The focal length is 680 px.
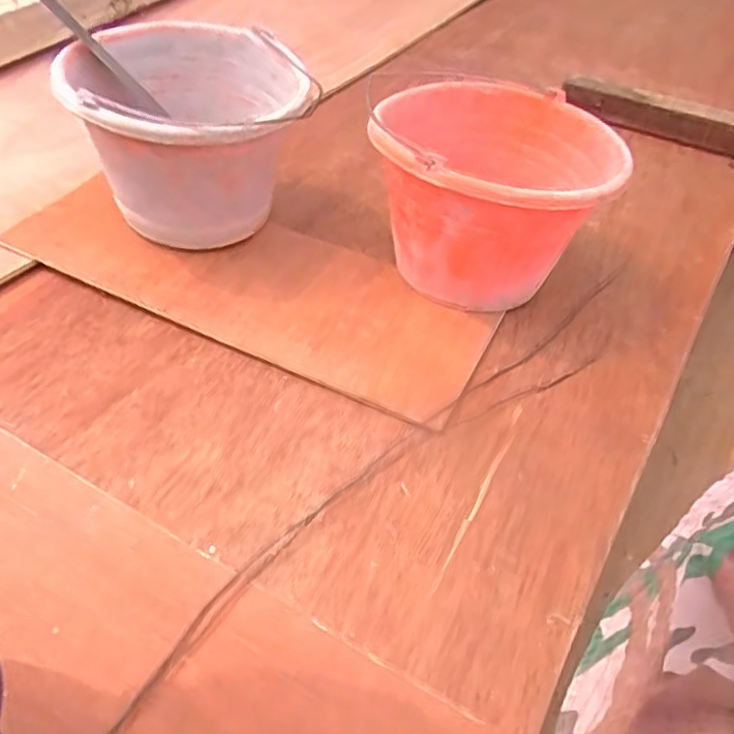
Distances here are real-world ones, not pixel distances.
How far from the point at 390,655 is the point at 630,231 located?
0.661 metres

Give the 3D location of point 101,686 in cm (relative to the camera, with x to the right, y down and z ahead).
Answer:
(-17.0, 20.5, 43.6)

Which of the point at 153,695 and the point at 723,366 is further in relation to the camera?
the point at 723,366

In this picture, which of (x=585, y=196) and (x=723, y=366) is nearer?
(x=585, y=196)

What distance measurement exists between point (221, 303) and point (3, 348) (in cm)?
21.2

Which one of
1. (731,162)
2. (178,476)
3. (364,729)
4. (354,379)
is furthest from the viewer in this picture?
(731,162)

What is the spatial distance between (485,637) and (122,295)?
48.0cm

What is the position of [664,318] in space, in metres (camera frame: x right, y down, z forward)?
(0.328, -0.053, 0.750)

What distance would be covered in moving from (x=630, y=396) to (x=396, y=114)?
1.295ft

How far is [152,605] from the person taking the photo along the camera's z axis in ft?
1.553

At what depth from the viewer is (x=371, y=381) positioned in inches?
25.18

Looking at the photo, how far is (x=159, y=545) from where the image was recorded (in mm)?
505

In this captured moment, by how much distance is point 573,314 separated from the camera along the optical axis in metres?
0.731

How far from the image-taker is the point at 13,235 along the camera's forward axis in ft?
2.443

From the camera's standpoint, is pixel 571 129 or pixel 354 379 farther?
pixel 571 129

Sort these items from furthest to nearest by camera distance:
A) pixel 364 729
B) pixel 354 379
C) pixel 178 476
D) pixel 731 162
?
pixel 731 162 → pixel 354 379 → pixel 178 476 → pixel 364 729

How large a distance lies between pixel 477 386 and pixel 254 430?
0.212m

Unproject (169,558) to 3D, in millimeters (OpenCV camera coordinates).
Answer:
(-145, 141, 498)

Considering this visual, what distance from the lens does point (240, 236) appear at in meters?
0.759

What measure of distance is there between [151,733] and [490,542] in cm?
27.2

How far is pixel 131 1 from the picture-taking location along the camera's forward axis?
4.298 ft

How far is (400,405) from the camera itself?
624mm

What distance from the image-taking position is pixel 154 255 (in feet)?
2.424
